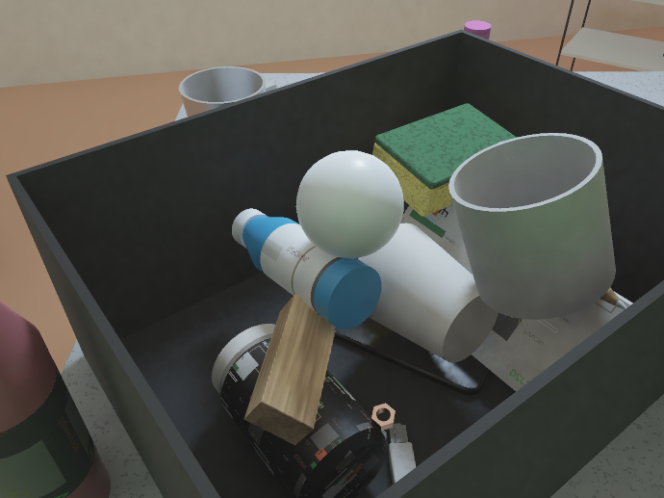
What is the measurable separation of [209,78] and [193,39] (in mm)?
2183

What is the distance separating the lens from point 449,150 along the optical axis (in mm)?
458

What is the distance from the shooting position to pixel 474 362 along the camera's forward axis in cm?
44.8

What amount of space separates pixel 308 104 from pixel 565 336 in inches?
10.21

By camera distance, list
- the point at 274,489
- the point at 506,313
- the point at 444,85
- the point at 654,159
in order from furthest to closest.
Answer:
the point at 444,85 → the point at 654,159 → the point at 274,489 → the point at 506,313

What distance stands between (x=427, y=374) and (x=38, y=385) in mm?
266

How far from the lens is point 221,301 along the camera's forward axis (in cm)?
51.2

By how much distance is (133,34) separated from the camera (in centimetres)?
255.1

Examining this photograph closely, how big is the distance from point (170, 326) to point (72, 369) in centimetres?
8.1

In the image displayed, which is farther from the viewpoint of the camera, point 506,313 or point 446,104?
point 446,104

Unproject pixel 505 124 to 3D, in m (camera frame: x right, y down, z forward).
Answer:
(0.158, -0.113, 0.540)

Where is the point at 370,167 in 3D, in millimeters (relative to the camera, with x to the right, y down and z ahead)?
(22, -48, 344)

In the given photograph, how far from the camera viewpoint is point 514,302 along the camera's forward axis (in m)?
0.343

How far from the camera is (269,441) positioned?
0.348 meters

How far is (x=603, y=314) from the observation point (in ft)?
1.254

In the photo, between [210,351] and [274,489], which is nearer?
[274,489]

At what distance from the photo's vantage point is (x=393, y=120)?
21.46 inches
